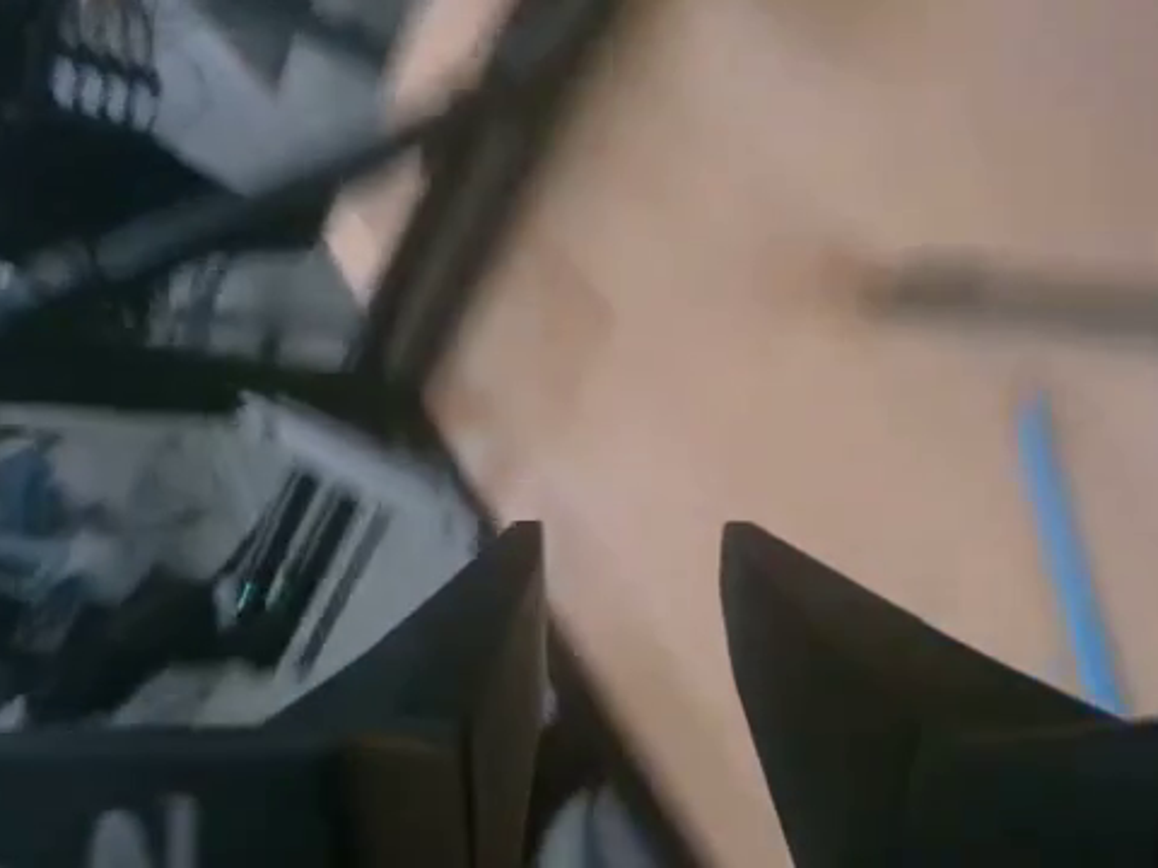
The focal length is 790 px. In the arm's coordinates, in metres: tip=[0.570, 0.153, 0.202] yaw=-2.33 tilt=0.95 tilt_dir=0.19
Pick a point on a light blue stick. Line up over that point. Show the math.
Light blue stick: at (1065, 553)
Going straight down, the gripper lands at: (1100, 546)
Gap right in the picture ≈ -0.010 m
Gap up in the picture ≈ -0.003 m
Picture right, in the arm's axes = (cos(yaw), sin(yaw)) = (cos(-2.33), sin(-2.33)) = (-0.688, -0.725)
Picture up, in the arm's axes = (-sin(yaw), cos(yaw)) = (0.725, -0.688)
Move = gap right × picture right + gap up × picture up = -0.010 × (-0.688, -0.725) + (-0.003) × (0.725, -0.688) = (0.005, 0.009) m
New position = tip + move = (0.570, 0.153) + (0.005, 0.009) = (0.575, 0.162) m
Length of the move = √(0.005² + 0.009²) = 0.010 m
Lined up before moving (within 0.02 m)? 0.010 < 0.02, so yes
